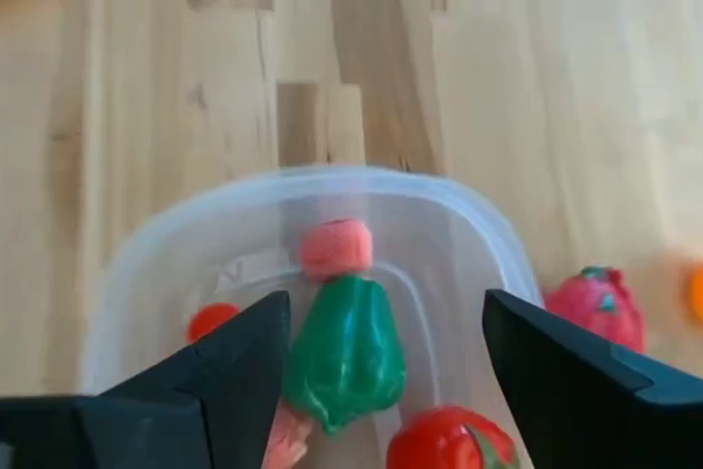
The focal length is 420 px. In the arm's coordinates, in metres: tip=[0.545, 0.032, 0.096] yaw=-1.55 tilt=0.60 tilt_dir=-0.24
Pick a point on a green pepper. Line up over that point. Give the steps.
Green pepper: at (344, 344)
Where the gripper would land: (354, 315)
Offset right in the picture ≈ -0.004 m
Offset up in the picture ≈ -0.011 m
Picture right, in the arm's axes = (cos(yaw), sin(yaw)) = (cos(-1.55), sin(-1.55)) = (0.021, -1.000)
Picture up, in the arm's axes = (-sin(yaw), cos(yaw)) = (1.000, 0.021)
Move = offset right × picture right + offset up × picture up = -0.004 × (0.021, -1.000) + (-0.011) × (1.000, 0.021) = (-0.011, 0.004) m
Goal = tip + move = (0.545, 0.032) + (-0.011, 0.004) = (0.534, 0.036) m
Length of the move = √((-0.011)² + 0.004²) = 0.012 m
Lined up before moving (within 0.02 m)? 0.012 < 0.02, so yes
